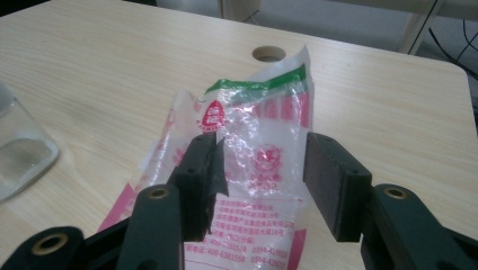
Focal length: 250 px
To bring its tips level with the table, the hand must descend 98 mm.
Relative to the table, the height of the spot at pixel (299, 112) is 74 mm.
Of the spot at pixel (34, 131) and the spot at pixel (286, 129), the spot at pixel (286, 129) is higher.
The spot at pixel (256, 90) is 73 mm above the table.
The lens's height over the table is 185 mm.
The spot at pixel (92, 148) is 0 mm above the table.
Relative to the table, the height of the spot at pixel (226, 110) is 65 mm.
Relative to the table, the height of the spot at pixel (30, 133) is 39 mm.
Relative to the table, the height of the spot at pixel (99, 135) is 0 mm.
